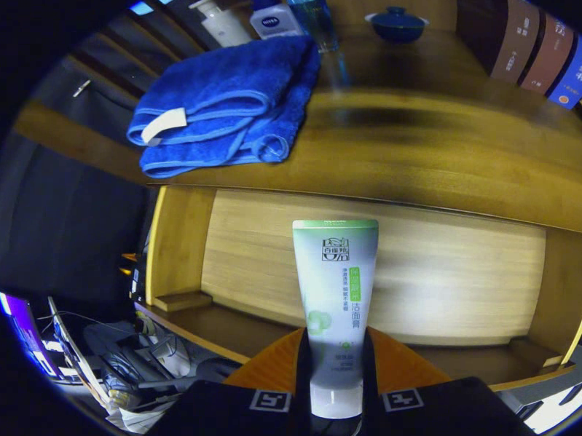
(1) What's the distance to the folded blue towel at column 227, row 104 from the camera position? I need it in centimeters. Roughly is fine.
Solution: 17cm
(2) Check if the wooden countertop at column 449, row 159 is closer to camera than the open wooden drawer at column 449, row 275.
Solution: Yes
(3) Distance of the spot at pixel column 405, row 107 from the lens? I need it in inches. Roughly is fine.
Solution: 7in
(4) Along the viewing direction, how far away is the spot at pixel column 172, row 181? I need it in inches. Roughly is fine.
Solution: 10in
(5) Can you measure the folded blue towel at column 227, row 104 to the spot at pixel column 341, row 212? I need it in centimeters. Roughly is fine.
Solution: 19cm
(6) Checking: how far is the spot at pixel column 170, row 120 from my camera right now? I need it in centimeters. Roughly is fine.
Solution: 18cm
